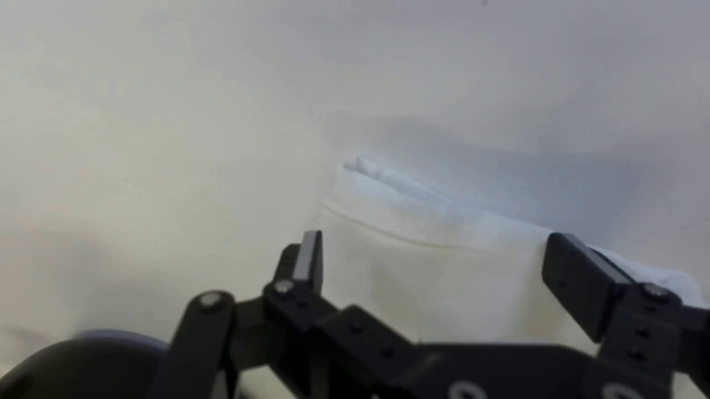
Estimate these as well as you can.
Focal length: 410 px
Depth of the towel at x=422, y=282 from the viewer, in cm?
20.6

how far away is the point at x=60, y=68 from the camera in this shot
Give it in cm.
21.4

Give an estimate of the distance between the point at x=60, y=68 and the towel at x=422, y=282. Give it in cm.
21.9

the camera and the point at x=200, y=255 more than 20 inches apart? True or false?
false

